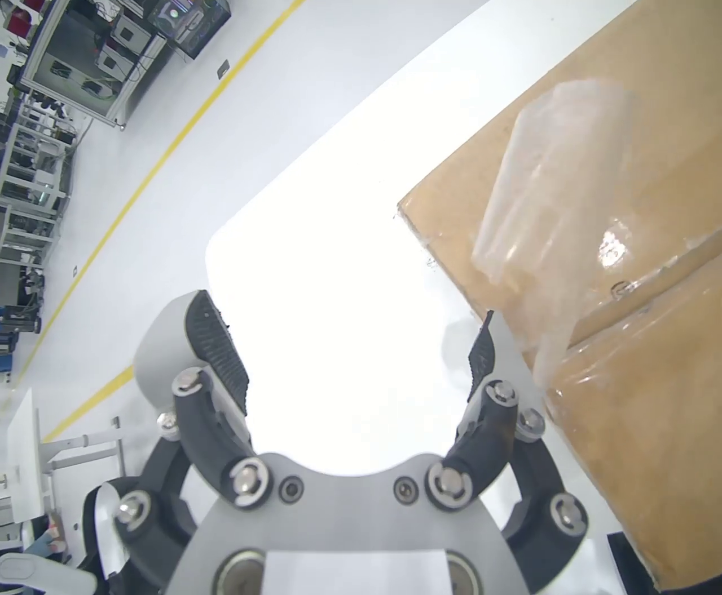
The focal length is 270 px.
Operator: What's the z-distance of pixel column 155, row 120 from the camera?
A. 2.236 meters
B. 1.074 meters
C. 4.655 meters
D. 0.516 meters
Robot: A. 2.236 meters
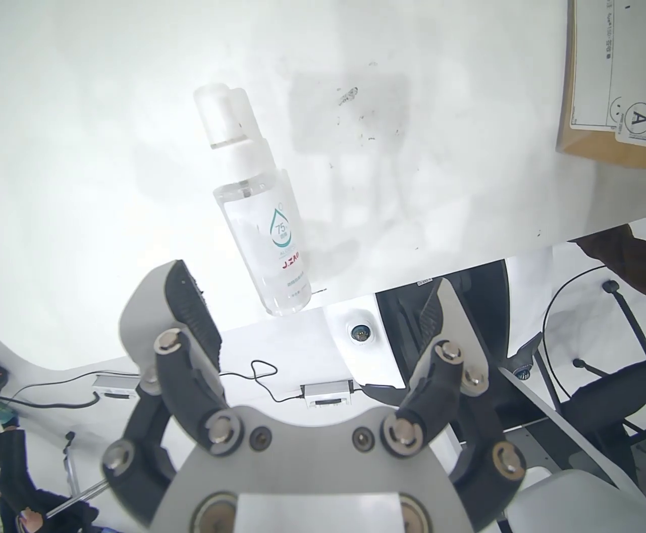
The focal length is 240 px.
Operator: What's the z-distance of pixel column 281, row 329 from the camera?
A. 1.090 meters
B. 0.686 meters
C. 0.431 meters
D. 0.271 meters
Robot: A. 1.090 meters
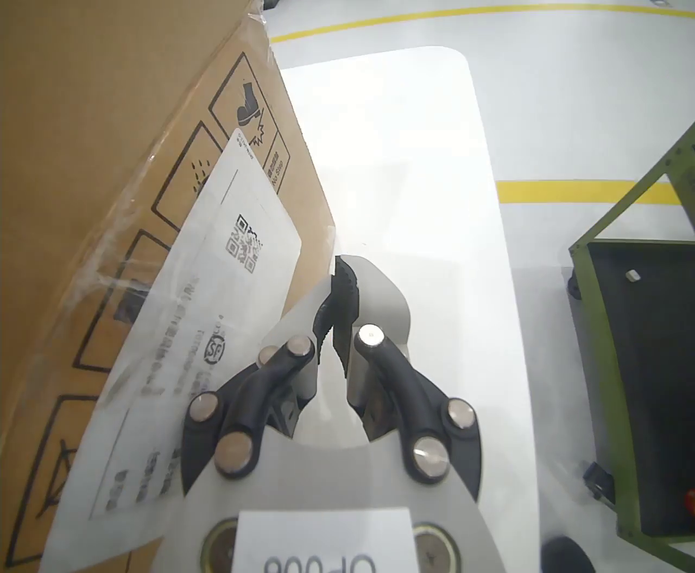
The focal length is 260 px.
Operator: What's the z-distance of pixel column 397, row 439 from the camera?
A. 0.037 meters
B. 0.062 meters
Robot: B. 0.062 meters
